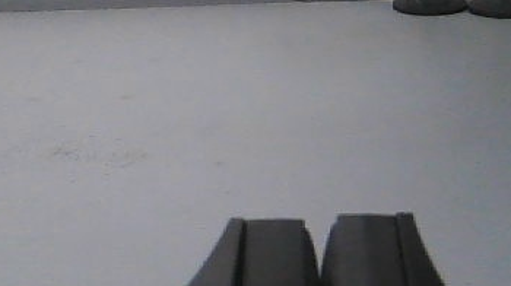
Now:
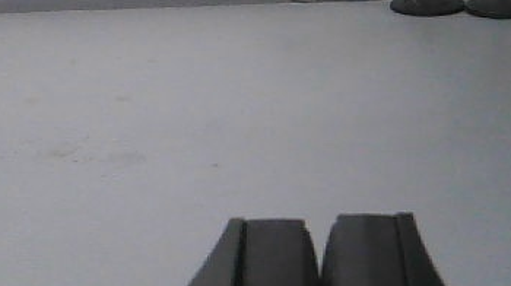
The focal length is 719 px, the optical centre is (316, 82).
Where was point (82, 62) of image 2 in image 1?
[85, 61]
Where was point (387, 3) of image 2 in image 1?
[389, 3]
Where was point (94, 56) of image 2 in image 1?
[97, 55]
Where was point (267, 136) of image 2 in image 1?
[270, 135]
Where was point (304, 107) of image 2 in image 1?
[306, 106]
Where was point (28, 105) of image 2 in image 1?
[31, 104]
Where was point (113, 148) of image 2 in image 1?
[116, 146]
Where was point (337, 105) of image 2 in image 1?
[340, 105]
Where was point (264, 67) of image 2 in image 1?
[267, 67]
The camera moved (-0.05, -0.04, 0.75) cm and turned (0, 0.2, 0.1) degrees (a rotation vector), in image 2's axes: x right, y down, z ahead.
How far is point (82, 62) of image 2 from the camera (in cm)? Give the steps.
Same point in image 1: (85, 61)
Lens distortion: small
Without the rotation = (85, 61) rotated by (0, -0.2, -0.1) degrees = (82, 61)
Shift in y = 61 - 62 = -1 px, too small to triangulate
Depth: about 320.3 cm
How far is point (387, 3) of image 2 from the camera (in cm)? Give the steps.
Same point in image 1: (389, 3)
Lens distortion: small
Without the rotation = (389, 3) rotated by (0, -0.2, -0.1) degrees = (386, 3)
Shift in x = 386 - 387 = -1 px, too small to triangulate
Depth: about 394.6 cm
